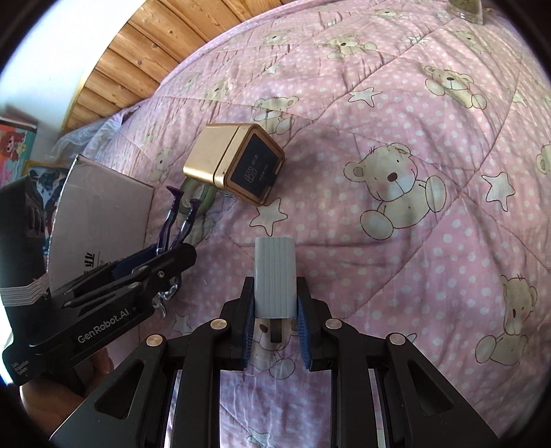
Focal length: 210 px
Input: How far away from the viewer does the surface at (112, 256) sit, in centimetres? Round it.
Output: Maybe 19 cm.
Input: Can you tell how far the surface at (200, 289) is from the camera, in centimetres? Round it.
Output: That's 17 cm.
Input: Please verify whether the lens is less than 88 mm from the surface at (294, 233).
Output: no
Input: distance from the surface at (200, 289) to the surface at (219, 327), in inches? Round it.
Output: The distance is about 4 in.
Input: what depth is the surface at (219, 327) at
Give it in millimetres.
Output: I'd estimate 76 mm.
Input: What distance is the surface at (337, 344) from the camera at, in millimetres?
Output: Somewhere near 68 mm.
